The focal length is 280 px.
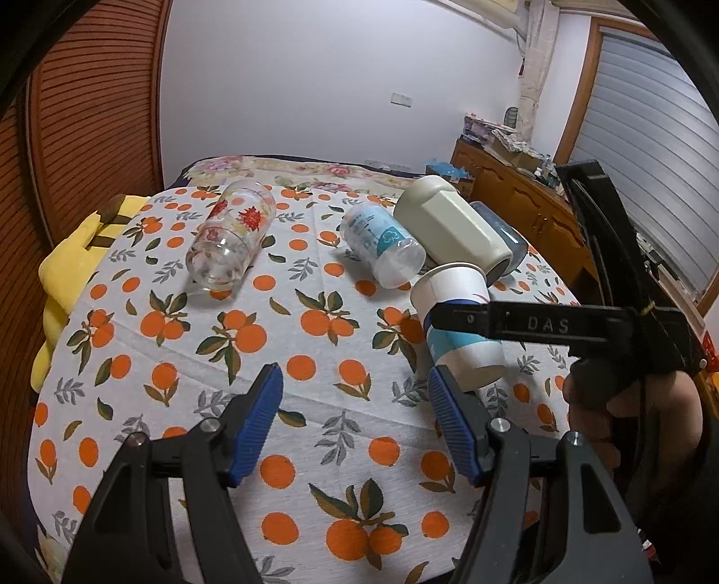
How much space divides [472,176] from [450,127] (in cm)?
51.8

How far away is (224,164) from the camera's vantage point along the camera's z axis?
1.064 metres

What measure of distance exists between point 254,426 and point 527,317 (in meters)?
0.126

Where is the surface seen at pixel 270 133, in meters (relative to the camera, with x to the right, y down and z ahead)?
(-0.654, -1.236, 1.732)

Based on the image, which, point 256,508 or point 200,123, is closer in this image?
point 256,508

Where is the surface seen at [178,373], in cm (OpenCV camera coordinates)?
(-12.6, 5.3, 15.9)

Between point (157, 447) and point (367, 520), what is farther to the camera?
point (367, 520)

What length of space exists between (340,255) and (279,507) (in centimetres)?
24.3

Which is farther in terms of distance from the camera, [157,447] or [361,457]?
[361,457]

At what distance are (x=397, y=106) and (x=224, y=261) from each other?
217.7 cm

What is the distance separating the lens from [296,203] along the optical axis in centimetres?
36.4

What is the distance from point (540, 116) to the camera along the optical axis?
1484mm

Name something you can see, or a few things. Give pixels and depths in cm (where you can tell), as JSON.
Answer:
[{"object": "flowered glass", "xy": [231, 236]}, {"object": "orange-print tablecloth", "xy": [315, 404], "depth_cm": 17.2}, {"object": "blue tumbler", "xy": [510, 243]}, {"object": "paper cup", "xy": [460, 346], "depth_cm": 17.0}, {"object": "clear plastic bottle", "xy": [382, 244]}, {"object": "cream jar", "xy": [452, 231], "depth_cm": 27.2}]

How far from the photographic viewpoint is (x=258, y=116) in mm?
1605

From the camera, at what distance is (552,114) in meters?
1.371

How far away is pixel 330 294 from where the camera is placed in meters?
0.250

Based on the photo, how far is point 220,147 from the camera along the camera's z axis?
1.694m

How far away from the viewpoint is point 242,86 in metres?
1.398
